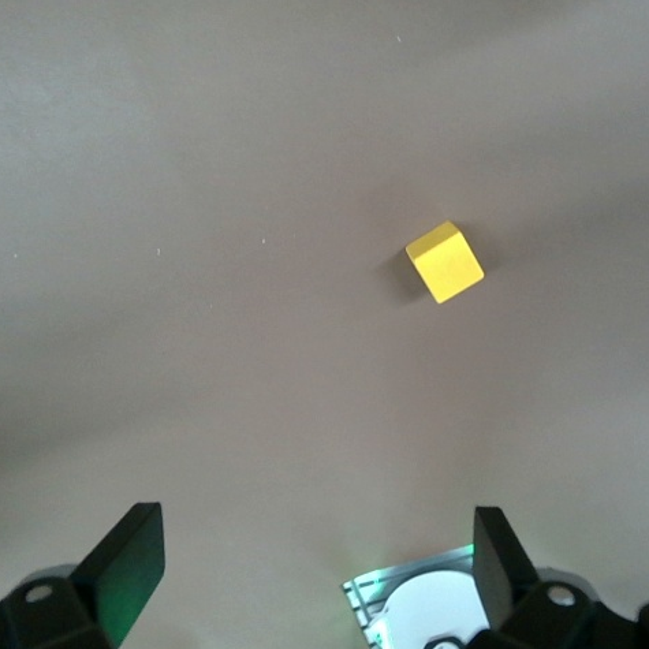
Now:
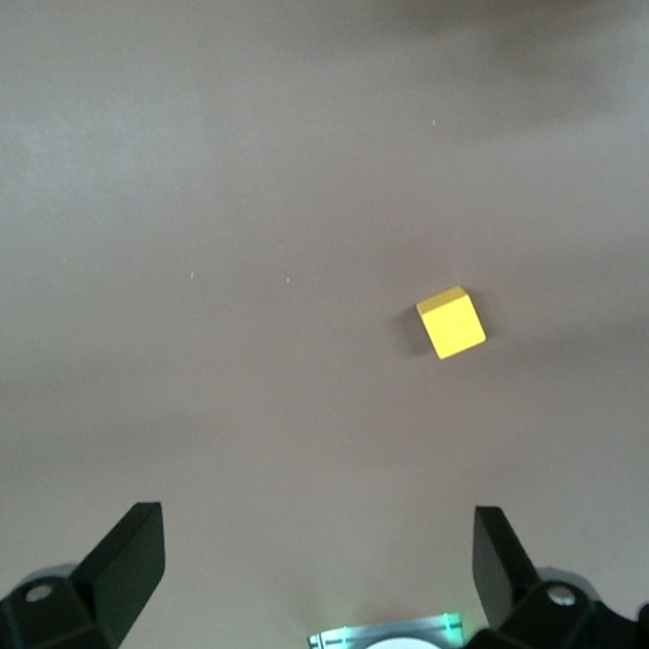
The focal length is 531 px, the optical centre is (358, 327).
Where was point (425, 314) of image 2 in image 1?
[417, 259]
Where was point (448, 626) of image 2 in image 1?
hidden
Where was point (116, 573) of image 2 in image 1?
on the gripper
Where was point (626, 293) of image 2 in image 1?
[628, 203]
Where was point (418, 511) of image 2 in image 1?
[434, 454]
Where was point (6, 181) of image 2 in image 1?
out of view
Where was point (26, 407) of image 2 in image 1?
[13, 413]
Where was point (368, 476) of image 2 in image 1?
[378, 428]
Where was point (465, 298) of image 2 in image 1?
[457, 235]
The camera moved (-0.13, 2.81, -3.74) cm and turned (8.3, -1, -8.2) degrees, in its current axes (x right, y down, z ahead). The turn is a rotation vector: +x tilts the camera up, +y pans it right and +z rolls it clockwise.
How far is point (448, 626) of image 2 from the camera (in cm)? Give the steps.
Same point in image 1: hidden, so can't triangulate
Depth by eye: about 66.8 cm
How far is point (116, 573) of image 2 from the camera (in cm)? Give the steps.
Same point in image 1: it moves with the camera, so can't triangulate
Depth by eye: about 12.1 cm
